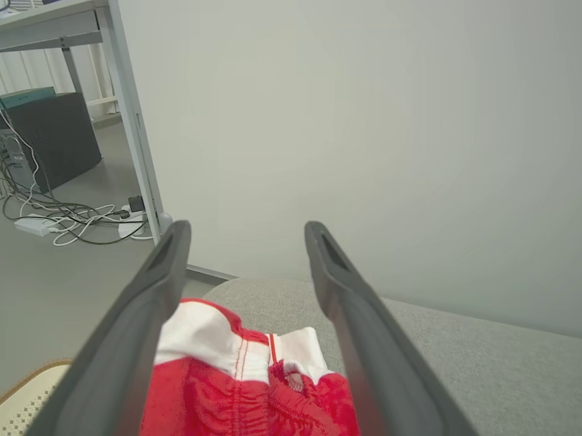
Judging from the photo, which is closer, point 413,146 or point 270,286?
point 270,286

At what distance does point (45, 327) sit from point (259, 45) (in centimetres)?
88.6

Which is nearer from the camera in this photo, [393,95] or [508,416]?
[508,416]

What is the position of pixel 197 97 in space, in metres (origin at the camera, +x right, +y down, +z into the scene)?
(-0.186, -0.243, 0.575)

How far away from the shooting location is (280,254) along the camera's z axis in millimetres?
707

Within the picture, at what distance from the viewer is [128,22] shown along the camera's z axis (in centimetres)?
53.8

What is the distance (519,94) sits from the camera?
1.413 ft

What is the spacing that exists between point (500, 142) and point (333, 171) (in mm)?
254

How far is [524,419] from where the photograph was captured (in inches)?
9.44

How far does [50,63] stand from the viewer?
209.8cm

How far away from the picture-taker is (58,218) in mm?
1157

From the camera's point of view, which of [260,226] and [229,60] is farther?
[260,226]

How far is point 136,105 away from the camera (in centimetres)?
63.1

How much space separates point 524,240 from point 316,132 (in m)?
0.39

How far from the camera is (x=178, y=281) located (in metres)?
0.08

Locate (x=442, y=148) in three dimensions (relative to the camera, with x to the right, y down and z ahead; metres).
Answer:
(0.240, -0.111, 0.493)

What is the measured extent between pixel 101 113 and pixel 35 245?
2205 mm
